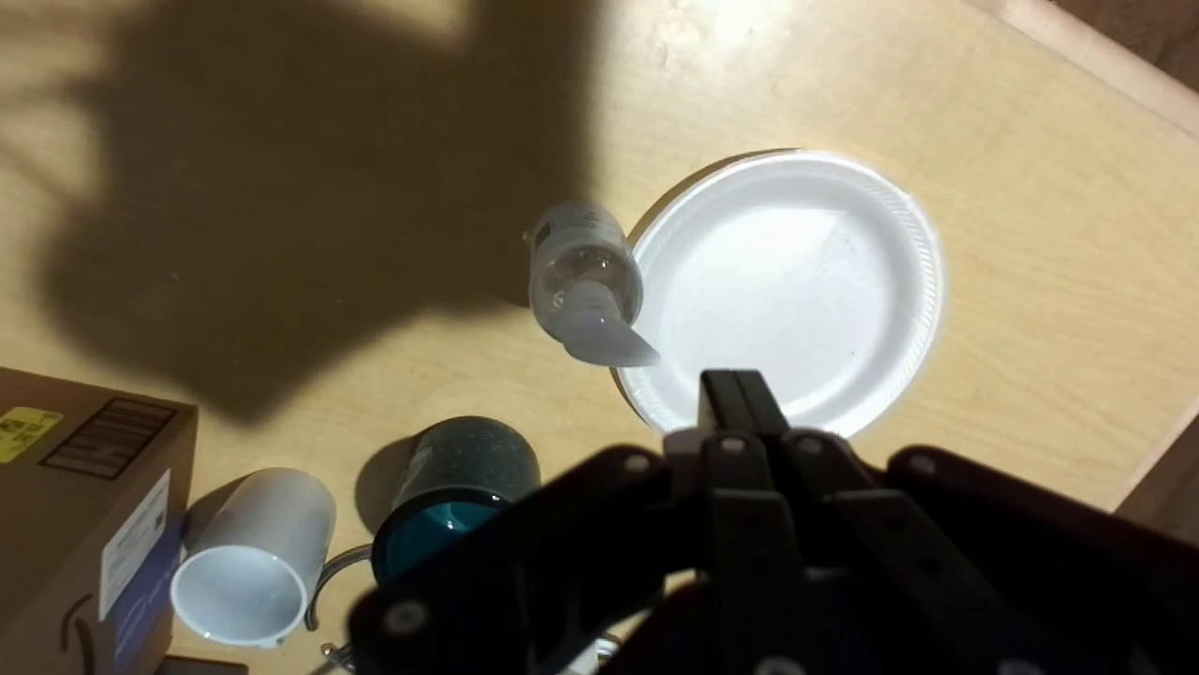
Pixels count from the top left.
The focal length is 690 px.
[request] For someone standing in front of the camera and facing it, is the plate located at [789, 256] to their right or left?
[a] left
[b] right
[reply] [a]
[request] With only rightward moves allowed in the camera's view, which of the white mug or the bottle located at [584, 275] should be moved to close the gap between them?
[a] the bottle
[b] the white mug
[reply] [b]
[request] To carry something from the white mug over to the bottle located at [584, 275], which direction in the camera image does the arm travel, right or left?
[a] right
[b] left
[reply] [a]
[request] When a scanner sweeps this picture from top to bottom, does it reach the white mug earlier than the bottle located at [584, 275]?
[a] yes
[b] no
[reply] [b]
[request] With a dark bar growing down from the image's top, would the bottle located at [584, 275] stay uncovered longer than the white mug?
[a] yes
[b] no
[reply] [b]
